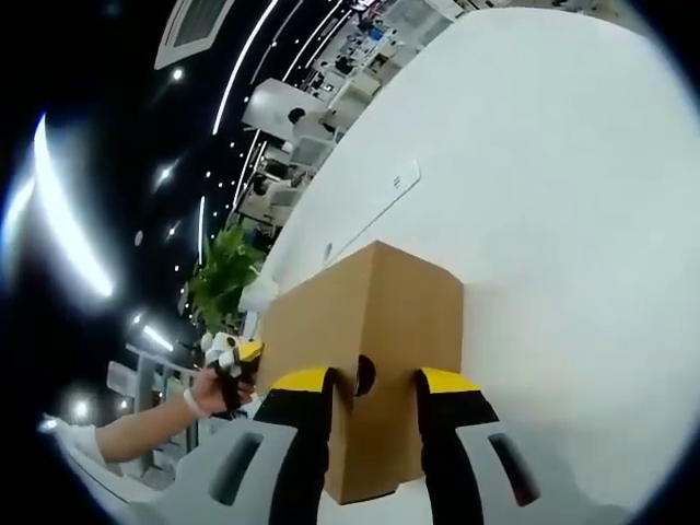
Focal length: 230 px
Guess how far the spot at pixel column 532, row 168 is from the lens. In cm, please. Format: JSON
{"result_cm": 14.7}
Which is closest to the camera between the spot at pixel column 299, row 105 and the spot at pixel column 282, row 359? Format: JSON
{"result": "spot at pixel column 282, row 359"}
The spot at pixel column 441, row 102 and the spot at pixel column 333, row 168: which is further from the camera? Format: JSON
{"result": "spot at pixel column 333, row 168"}
